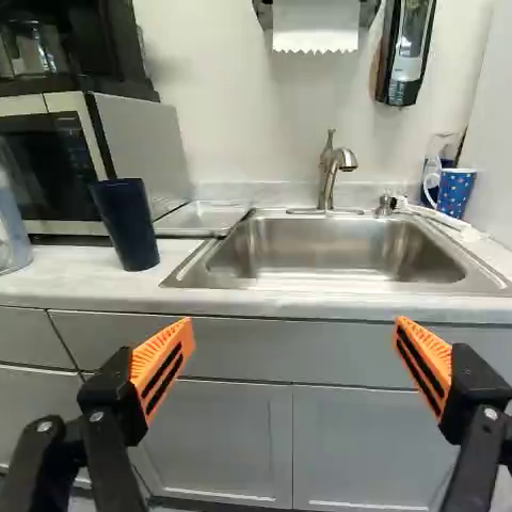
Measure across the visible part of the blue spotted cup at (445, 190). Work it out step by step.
Actual size ≈ 11.2 cm
Opposite edges: (439, 210), (453, 169)
Size in pixels = √((453 - 439)² + (210 - 169)²) = 43 px
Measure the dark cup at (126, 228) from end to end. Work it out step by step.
Actual size ≈ 16.0 cm
Opposite edges: (115, 179), (136, 270)
Size in pixels = √((136 - 115)² + (270 - 179)²) = 93 px
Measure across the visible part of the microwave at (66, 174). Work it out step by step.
Actual size ≈ 29.0 cm
Opposite edges: (66, 92), (66, 234)
Size in pixels = 234 - 92 = 142 px
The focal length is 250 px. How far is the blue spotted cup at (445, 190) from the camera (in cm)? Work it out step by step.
Depth = focal length × actual size / size in pixels = 250 × 11.2 / 43 = 65.1 cm
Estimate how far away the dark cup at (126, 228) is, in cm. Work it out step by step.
Depth = focal length × actual size / size in pixels = 250 × 16.0 / 93 = 43.0 cm
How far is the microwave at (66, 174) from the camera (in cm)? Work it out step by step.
Depth = focal length × actual size / size in pixels = 250 × 29.0 / 142 = 51.1 cm
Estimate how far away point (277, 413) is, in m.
0.505
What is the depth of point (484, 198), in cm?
62.9
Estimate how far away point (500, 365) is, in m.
0.412
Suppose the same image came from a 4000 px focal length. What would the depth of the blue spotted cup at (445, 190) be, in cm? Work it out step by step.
Depth = focal length × actual size / size in pixels = 4000 × 11.2 / 43 = 1041.9 cm
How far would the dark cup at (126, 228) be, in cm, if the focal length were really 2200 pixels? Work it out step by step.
Depth = focal length × actual size / size in pixels = 2200 × 16.0 / 93 = 378.5 cm
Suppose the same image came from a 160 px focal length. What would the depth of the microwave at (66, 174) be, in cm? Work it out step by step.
Depth = focal length × actual size / size in pixels = 160 × 29.0 / 142 = 32.7 cm
